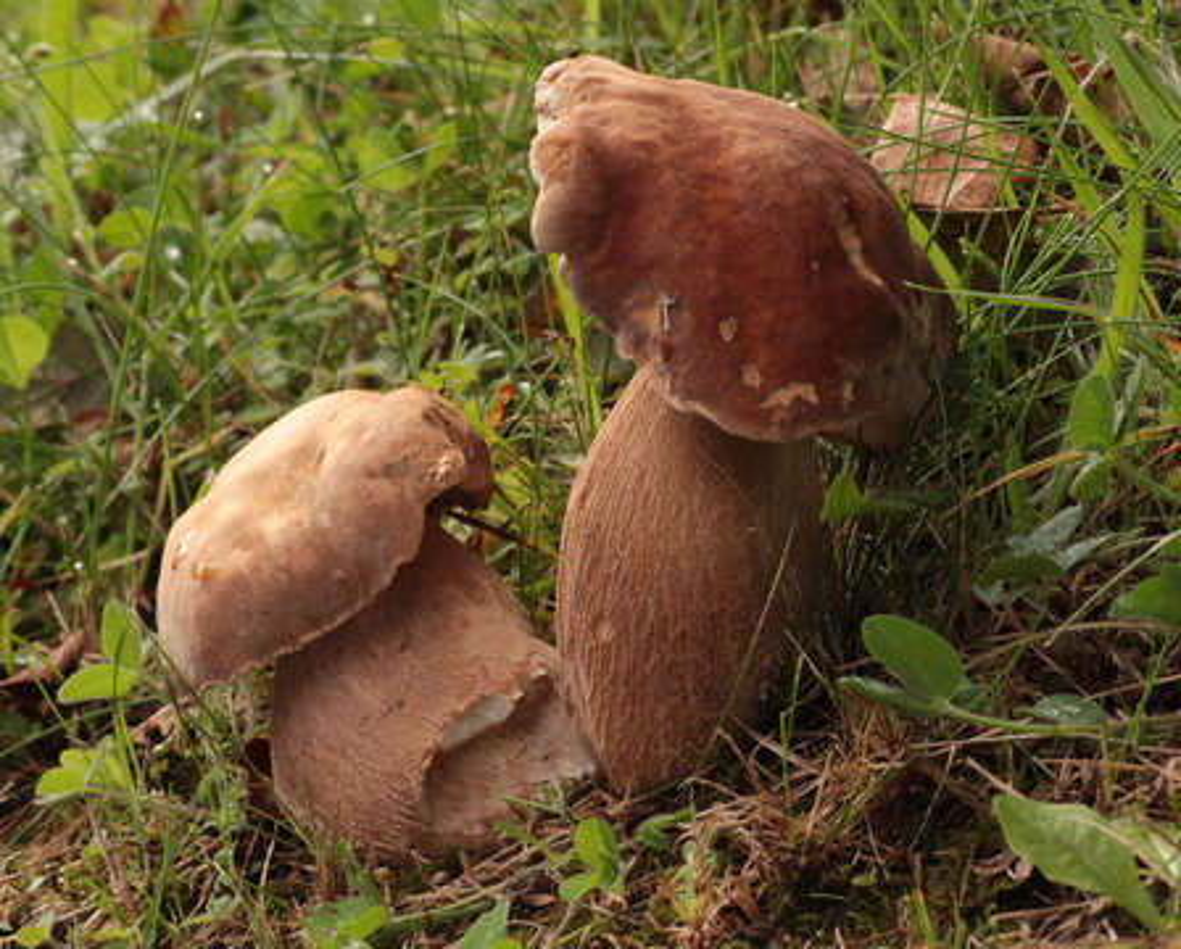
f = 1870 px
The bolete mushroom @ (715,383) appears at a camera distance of 13.5 inches.
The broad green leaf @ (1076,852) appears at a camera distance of 12.5 inches.
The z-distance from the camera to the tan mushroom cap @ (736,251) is 13.4 inches.
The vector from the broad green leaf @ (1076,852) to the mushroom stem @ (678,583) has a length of 3.9 inches.
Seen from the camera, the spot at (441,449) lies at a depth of 15.8 inches.
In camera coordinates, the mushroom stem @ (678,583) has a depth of 14.9 inches.
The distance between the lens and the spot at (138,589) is 19.7 inches.
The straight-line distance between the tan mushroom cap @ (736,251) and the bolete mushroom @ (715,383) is 1.0 inches.
